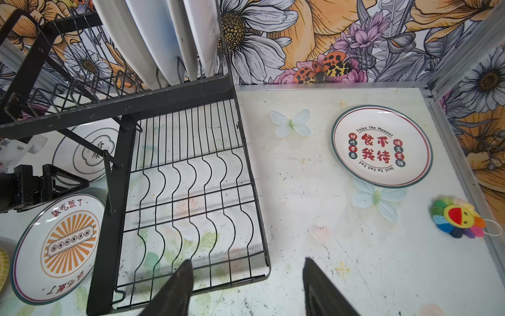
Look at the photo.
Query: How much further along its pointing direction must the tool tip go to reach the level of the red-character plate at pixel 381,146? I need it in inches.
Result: 12.4
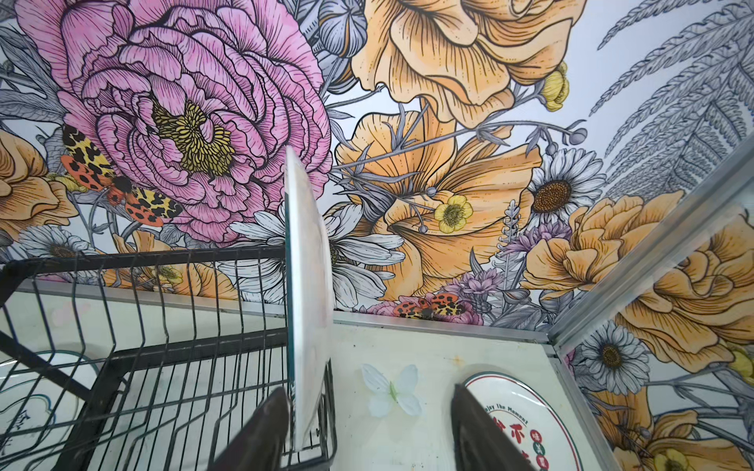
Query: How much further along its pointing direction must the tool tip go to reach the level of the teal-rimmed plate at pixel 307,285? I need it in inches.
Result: 1.7
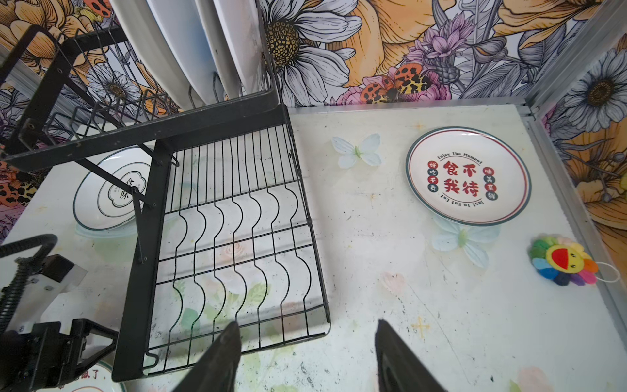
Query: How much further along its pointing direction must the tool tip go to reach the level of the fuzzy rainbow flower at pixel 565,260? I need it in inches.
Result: 7.4
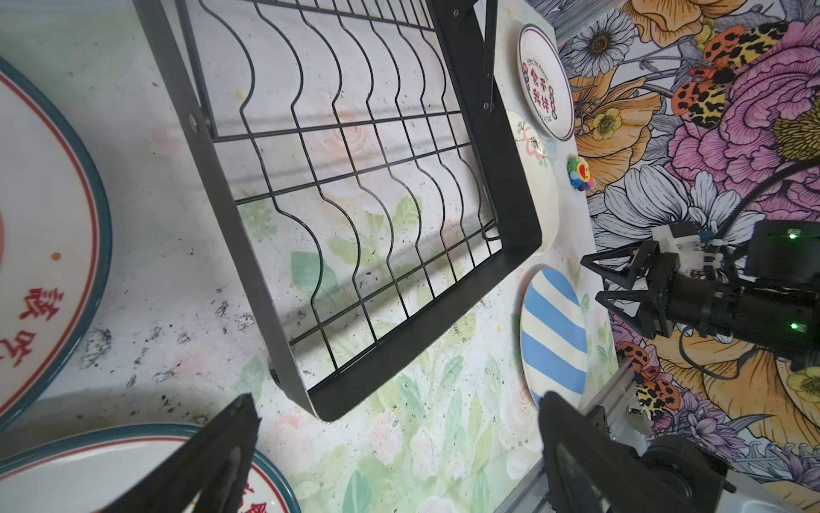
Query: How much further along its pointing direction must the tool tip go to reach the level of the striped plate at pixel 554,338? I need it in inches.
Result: 10.8
